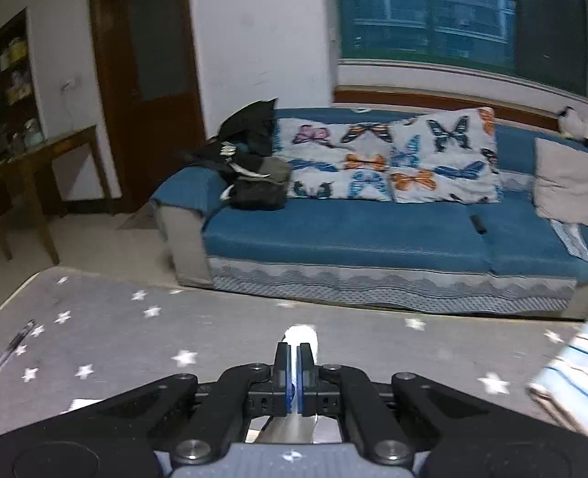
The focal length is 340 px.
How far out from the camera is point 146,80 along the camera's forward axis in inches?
80.93

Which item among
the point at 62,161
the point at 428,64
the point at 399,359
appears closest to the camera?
the point at 399,359

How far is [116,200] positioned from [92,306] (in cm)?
230.2

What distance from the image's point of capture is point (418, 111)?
1661 mm

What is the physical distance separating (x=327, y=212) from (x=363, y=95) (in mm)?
969

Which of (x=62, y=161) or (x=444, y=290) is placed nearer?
(x=444, y=290)

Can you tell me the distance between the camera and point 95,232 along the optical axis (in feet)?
7.329

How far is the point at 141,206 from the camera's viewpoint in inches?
97.39

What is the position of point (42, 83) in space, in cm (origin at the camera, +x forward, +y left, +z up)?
(201.7, 209.3, 137.2)

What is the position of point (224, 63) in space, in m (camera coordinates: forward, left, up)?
(1.761, 0.399, 1.034)

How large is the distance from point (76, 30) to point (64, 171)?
1.212 metres

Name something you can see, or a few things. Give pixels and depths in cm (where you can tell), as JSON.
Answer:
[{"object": "blue sofa", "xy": [382, 236], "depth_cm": 120.1}, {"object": "garment", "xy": [304, 335]}, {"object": "pen", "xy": [16, 341], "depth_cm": 37.0}]

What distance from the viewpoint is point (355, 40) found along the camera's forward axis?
2.099 m

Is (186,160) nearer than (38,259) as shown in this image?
Yes

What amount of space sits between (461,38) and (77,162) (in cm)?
307.6

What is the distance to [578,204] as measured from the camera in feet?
4.104

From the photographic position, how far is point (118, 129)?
2156 mm

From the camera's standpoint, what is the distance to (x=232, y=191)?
55.21 inches
